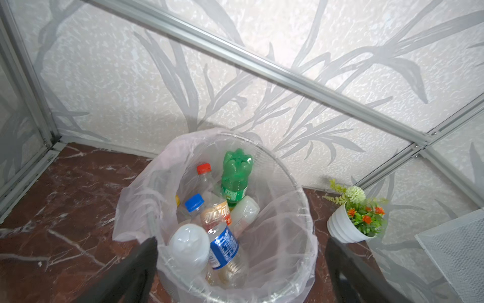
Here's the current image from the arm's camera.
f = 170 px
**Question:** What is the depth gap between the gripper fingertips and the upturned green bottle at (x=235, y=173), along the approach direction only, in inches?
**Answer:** 8.9in

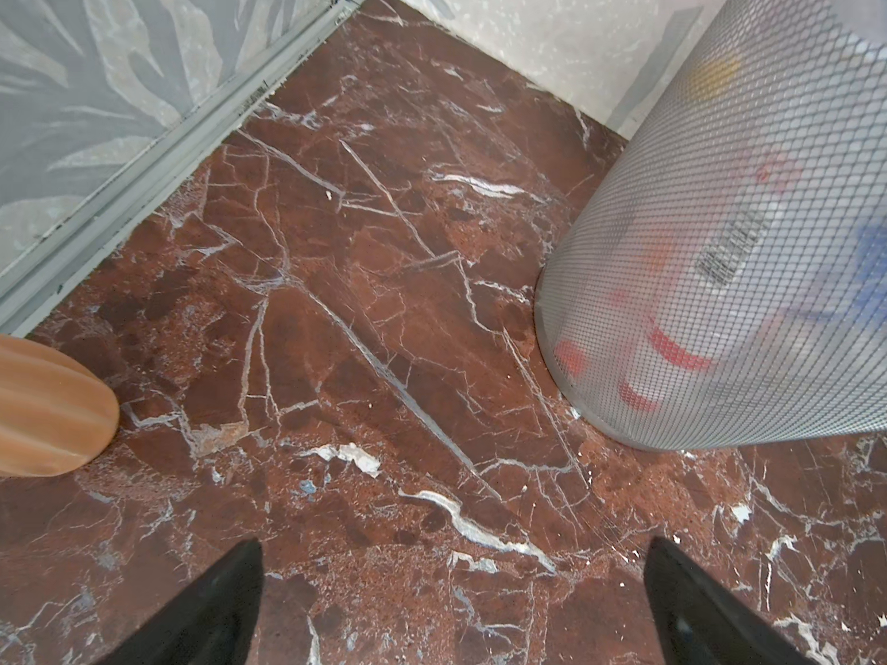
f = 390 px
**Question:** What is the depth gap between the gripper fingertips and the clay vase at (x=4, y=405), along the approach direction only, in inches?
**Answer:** 2.9in

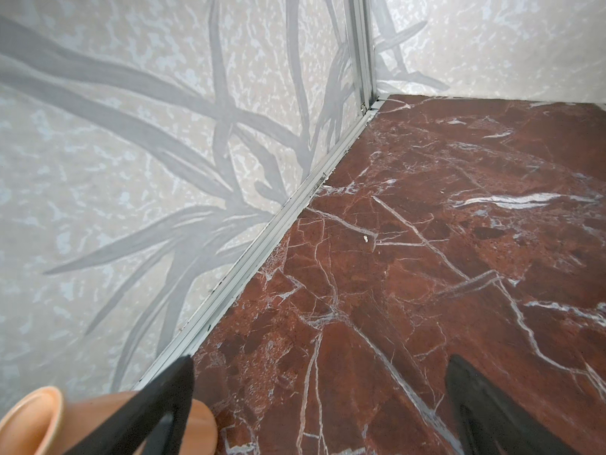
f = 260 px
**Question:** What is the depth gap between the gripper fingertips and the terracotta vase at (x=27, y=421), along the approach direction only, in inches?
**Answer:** 0.5in

